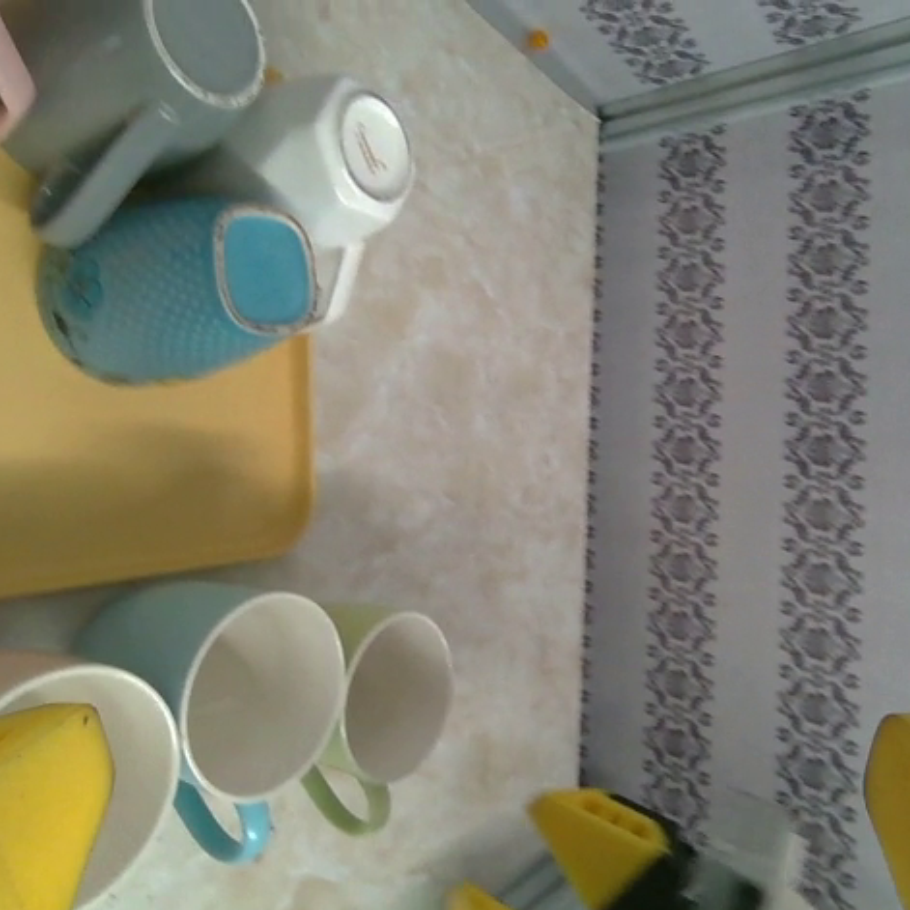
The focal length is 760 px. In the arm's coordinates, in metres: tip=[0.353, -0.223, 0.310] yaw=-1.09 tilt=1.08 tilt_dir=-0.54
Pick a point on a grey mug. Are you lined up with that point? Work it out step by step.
Grey mug: pixel (167, 76)
Spot straight below the gripper: left of the picture
Error right in the picture ≈ 0.080 m
Error up in the picture ≈ 0.176 m
Picture right, in the arm's axes = (cos(yaw), sin(yaw)) = (cos(-1.09), sin(-1.09)) = (0.462, -0.887)
Picture up, in the arm's axes = (-sin(yaw), cos(yaw)) = (0.887, 0.462)
Move = error right × picture right + error up × picture up = 0.080 × (0.462, -0.887) + 0.176 × (0.887, 0.462) = (0.193, 0.010) m
Goal = tip + move = (0.353, -0.223) + (0.193, 0.010) = (0.546, -0.213) m
Distance to move = √(0.193² + 0.010²) = 0.193 m
Lined up (within 0.02 m)? 0.193 ≥ 0.02, so no
